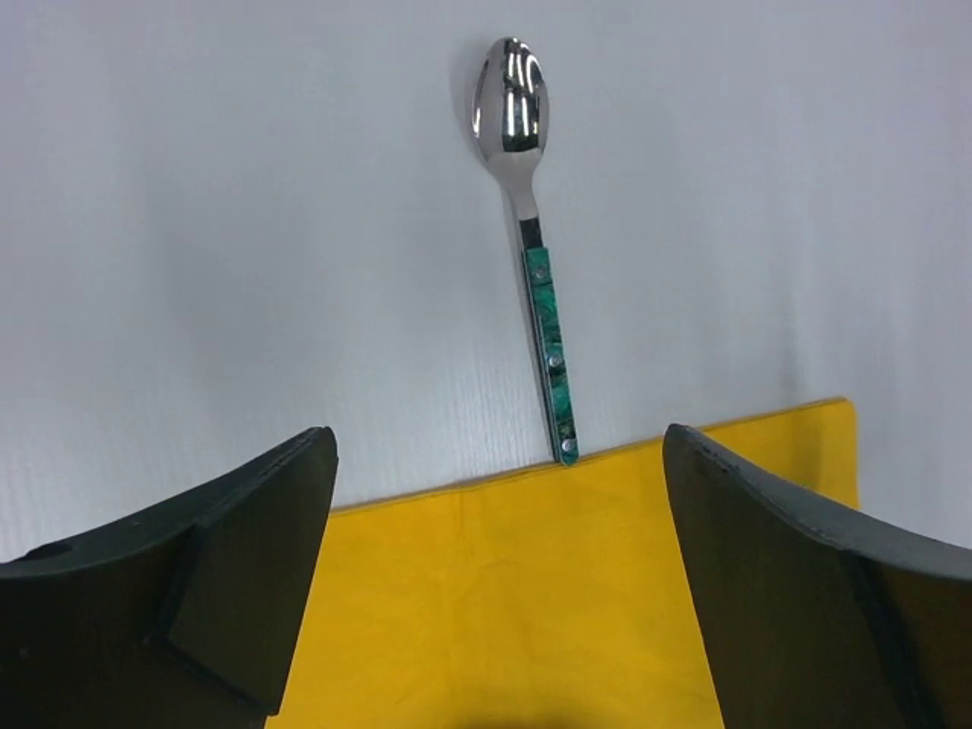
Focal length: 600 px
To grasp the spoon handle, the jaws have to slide right.
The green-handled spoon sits 29 centimeters from the camera.
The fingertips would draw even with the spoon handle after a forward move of 12 centimeters.
